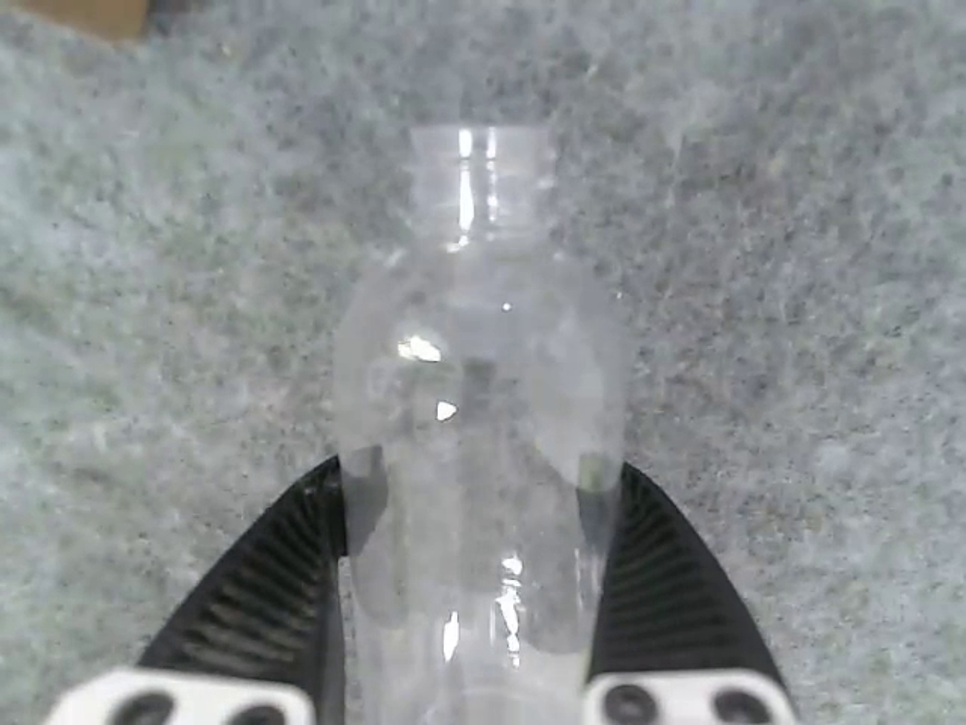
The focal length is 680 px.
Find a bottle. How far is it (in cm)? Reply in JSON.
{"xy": [480, 354], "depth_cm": 12.5}
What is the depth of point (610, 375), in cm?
13.6
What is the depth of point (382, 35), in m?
0.119
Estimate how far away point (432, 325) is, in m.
0.124
